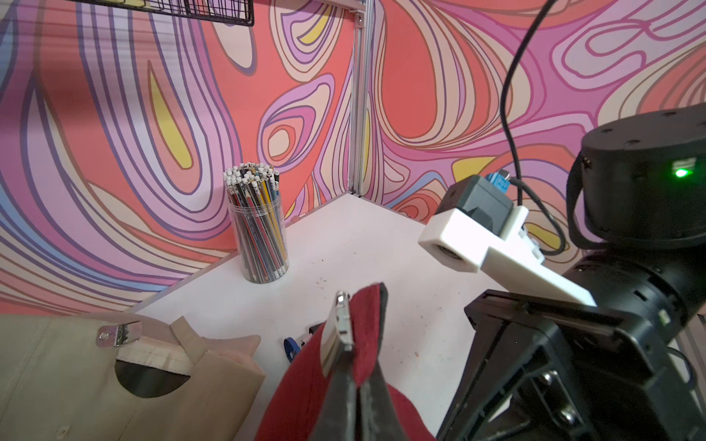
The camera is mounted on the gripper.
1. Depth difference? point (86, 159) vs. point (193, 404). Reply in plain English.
0.099 metres more distance.
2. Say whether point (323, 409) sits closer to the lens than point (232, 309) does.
yes
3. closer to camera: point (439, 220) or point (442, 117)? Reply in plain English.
Point (439, 220) is nearer the lens.
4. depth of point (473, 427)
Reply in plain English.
About 0.129 metres from the camera.
